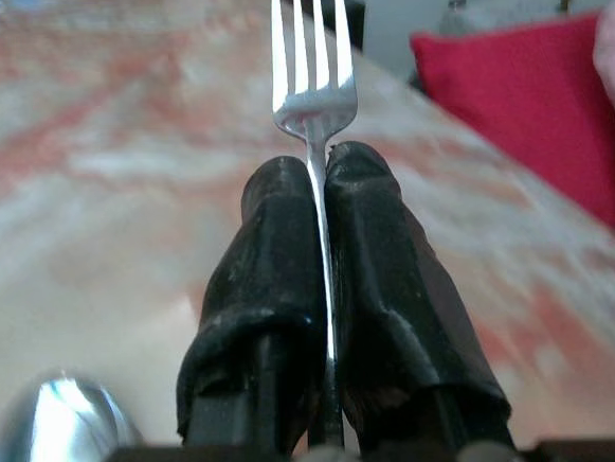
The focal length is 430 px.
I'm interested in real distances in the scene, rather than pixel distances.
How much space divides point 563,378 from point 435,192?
0.110m

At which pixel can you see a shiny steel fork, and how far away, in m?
[315, 102], 0.110 m

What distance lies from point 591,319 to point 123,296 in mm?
192

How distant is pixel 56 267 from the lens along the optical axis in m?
0.189

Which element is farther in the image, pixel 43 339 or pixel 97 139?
pixel 97 139

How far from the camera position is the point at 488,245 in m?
0.202

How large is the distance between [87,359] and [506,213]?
20.1 centimetres

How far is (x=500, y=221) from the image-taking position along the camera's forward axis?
8.40 inches

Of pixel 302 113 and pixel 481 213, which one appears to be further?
pixel 481 213

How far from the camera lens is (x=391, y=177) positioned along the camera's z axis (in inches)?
3.35

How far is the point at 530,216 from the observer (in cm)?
21.4

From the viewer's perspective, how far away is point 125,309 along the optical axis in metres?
0.169

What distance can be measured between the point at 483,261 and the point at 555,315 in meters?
0.036

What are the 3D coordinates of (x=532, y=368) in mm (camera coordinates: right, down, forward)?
(84, 51, 159)

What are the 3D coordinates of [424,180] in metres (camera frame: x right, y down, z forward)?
(0.067, -0.029, 0.241)

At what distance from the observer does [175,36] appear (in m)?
0.435

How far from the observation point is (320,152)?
0.104 metres

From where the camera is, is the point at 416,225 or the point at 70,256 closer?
the point at 416,225
